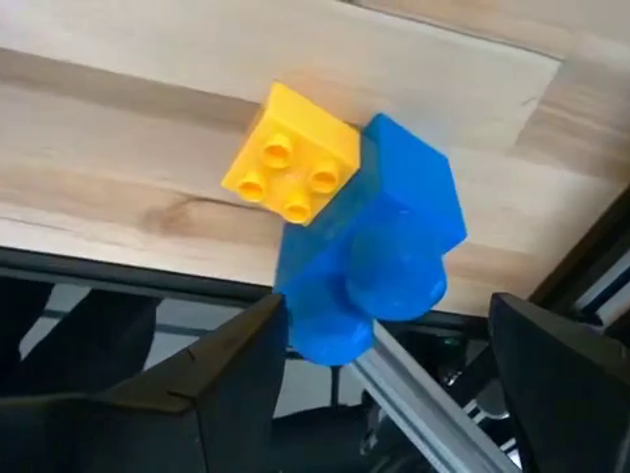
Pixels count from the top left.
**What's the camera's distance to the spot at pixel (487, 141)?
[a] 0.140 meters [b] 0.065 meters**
[a] 0.140 meters

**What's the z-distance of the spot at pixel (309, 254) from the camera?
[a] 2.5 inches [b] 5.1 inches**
[b] 5.1 inches

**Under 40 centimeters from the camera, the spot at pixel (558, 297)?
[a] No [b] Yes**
[b] Yes

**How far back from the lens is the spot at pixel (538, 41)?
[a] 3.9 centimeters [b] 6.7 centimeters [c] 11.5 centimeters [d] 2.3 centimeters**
[c] 11.5 centimeters

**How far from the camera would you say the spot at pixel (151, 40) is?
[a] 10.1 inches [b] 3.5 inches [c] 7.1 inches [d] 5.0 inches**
[d] 5.0 inches

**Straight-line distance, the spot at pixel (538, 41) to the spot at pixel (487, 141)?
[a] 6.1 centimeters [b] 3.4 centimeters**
[b] 3.4 centimeters

